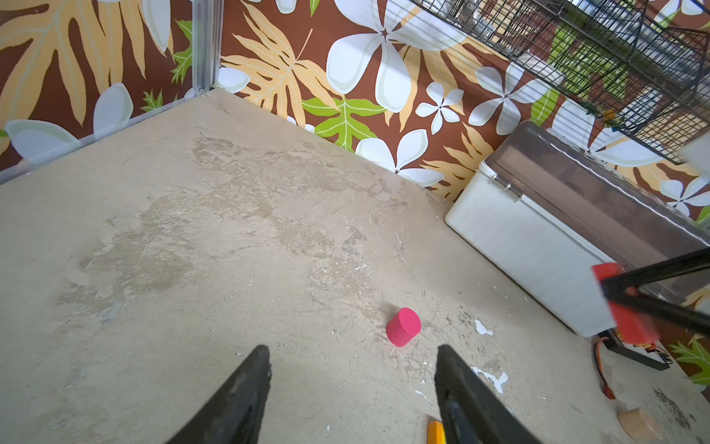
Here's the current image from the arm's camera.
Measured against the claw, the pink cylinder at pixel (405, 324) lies right.
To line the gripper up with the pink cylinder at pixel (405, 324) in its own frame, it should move 6.0 cm right and 13.2 cm down.
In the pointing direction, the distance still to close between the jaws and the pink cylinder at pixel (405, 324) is 13.5 cm.
